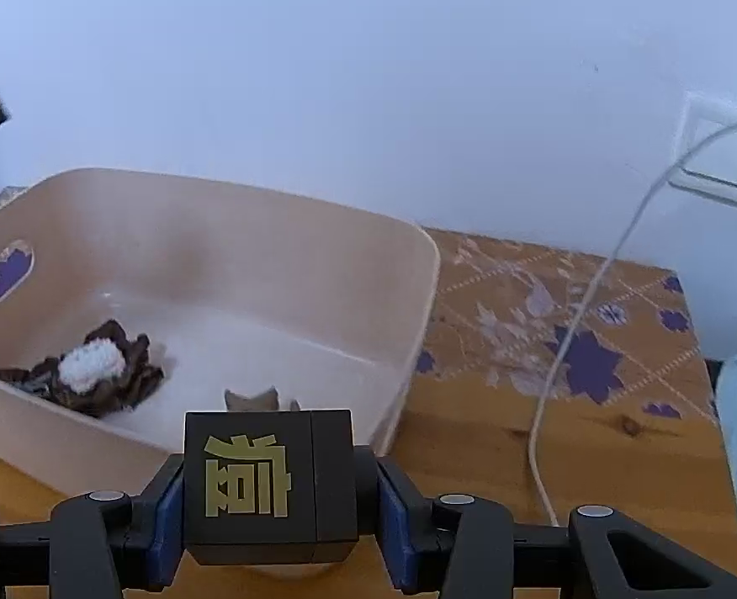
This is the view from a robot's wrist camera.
Q: Measure the spot at (404, 350) to the black cube @ (273, 486), straight line. A rough figure will do. Use a full sentence.
A: The spot at (404, 350) and the black cube @ (273, 486) sit about 297 mm from each other.
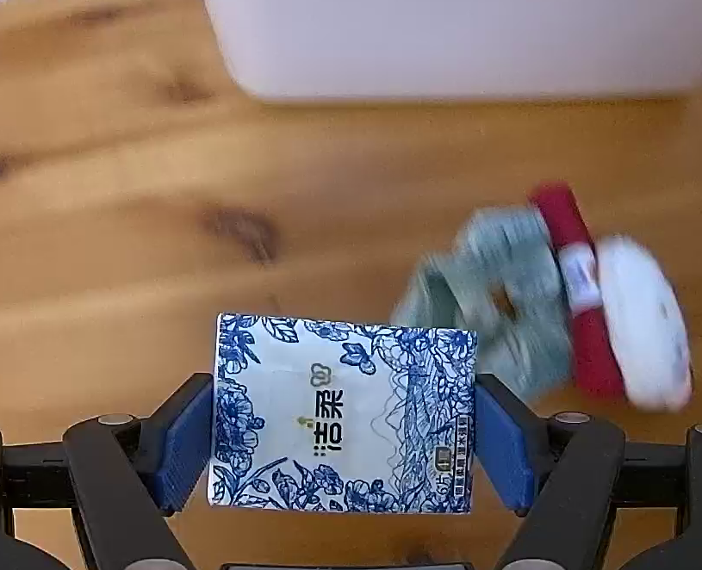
Q: Measure the counter @ (90, 151) to the tissue pack @ (344, 415), straight line. A rough figure will do. Use a full sentence.
A: The counter @ (90, 151) and the tissue pack @ (344, 415) sit about 219 mm from each other.
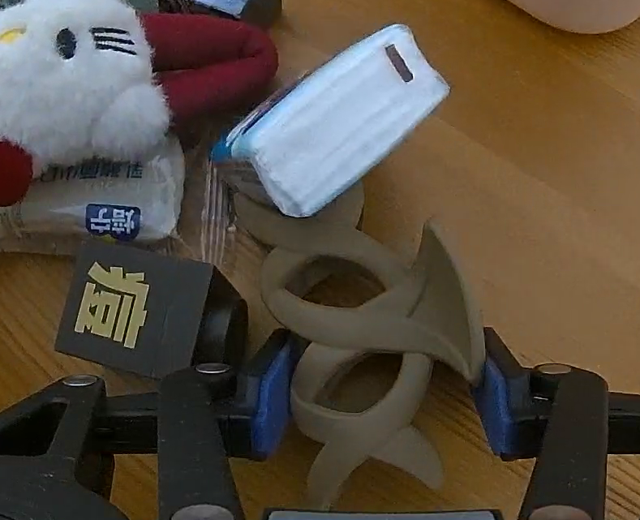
Q: Measure the white snack wrapper @ (96, 203) to the spot at (63, 192), straight line. A rough figure will do. Use a full sentence.
A: The white snack wrapper @ (96, 203) and the spot at (63, 192) sit about 11 mm from each other.
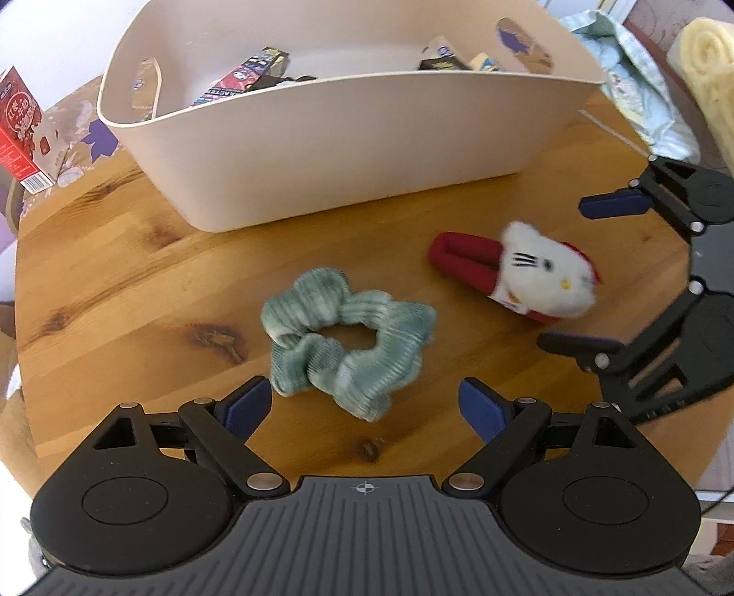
Q: Measure the spot at (358, 49) to the green scrunchie @ (347, 337), straight line. A rough figure will do. Use a full sentence.
A: The spot at (358, 49) and the green scrunchie @ (347, 337) sit about 277 mm from each other.
